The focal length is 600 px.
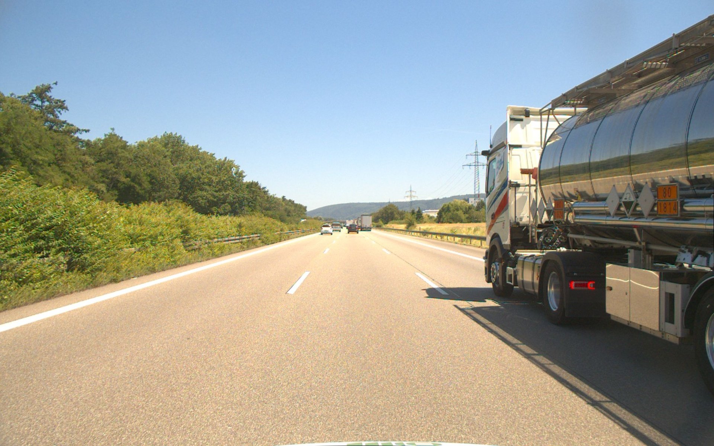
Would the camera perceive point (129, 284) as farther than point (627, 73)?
Yes

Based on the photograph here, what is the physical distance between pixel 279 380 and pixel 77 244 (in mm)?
9546

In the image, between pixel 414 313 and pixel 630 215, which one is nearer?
pixel 630 215

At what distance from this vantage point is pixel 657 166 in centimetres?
677

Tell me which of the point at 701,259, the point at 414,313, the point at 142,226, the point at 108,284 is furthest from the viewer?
the point at 142,226

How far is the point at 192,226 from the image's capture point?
2319 cm

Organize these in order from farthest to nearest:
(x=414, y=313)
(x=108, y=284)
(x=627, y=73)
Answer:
1. (x=108, y=284)
2. (x=414, y=313)
3. (x=627, y=73)

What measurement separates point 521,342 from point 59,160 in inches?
2751

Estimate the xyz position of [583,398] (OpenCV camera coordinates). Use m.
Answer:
(1.97, 1.53, 5.37)

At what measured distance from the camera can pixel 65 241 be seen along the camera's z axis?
43.7 ft

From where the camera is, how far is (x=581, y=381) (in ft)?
19.6

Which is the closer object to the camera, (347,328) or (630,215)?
(630,215)

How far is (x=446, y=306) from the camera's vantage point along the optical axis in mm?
11442

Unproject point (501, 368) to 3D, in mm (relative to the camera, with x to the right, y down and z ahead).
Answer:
(1494, 1530, 6455)

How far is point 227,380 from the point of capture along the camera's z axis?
19.4 ft

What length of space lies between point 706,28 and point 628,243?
3.38m

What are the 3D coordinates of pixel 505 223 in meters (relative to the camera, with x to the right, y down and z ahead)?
(3.02, 0.09, 12.72)

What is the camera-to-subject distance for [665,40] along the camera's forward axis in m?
6.94

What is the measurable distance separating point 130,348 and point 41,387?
173 cm

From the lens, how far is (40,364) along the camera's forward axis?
6494 mm

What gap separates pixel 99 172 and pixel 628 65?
80.9 m

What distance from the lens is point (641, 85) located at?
8960mm

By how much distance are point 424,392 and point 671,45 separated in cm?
473
